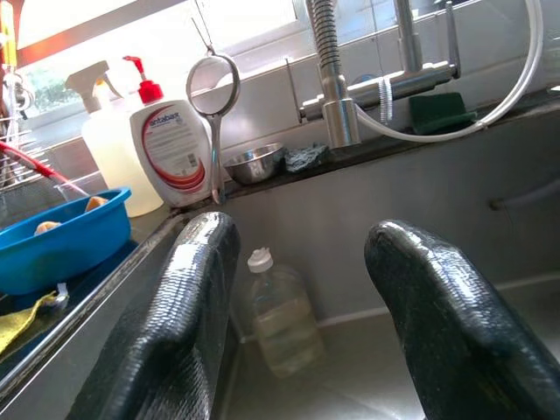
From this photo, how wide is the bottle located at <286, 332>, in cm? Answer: 7.5 centimetres
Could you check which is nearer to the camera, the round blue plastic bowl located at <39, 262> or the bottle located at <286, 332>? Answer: The round blue plastic bowl
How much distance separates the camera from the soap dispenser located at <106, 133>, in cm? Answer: 45.9 centimetres
